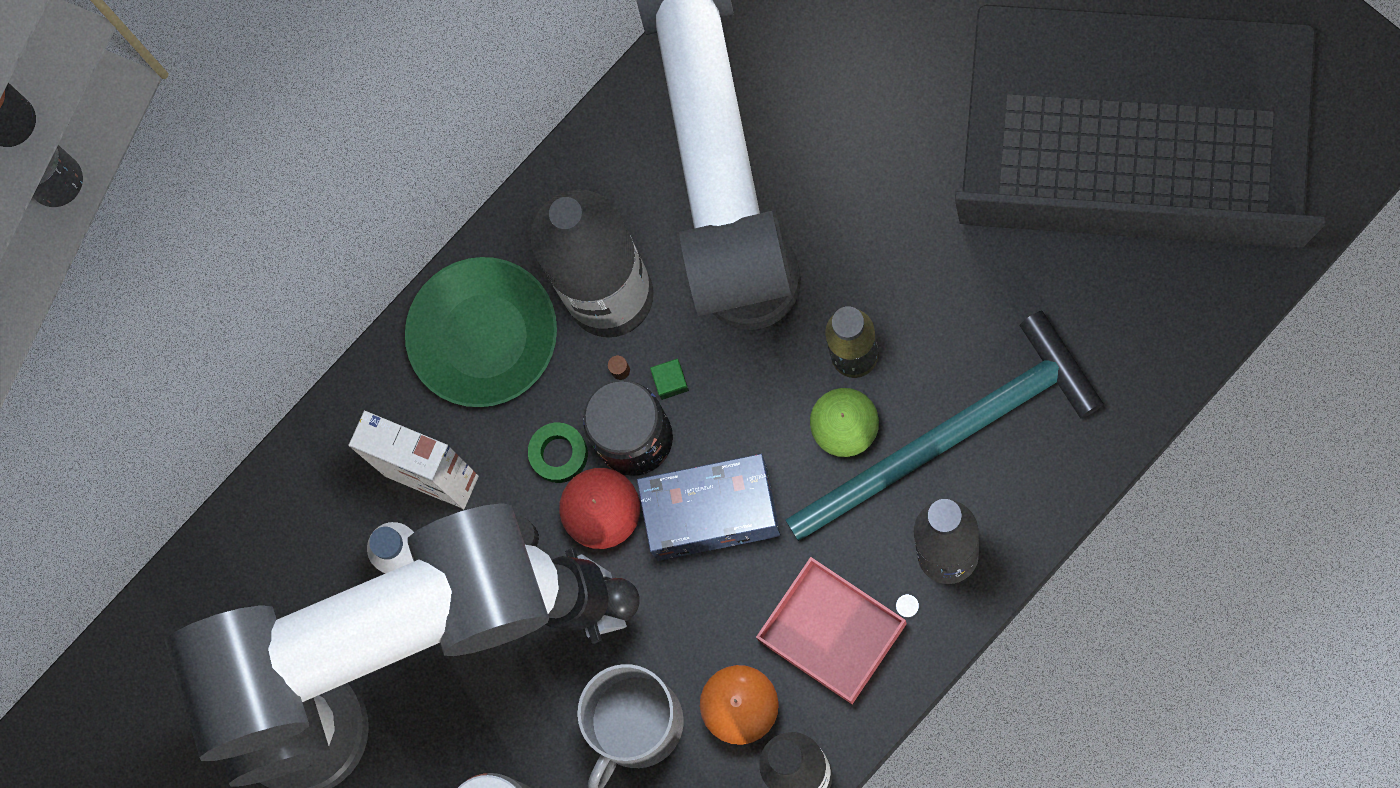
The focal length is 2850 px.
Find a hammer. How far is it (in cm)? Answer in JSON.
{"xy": [961, 425], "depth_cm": 277.3}
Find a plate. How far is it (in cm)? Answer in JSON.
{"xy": [480, 332], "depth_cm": 286.2}
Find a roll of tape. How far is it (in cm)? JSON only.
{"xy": [546, 438], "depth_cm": 281.7}
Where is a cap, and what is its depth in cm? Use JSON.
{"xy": [618, 367], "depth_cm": 281.6}
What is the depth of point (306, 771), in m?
2.757
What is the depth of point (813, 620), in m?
2.771
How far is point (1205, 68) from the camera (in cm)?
283.5
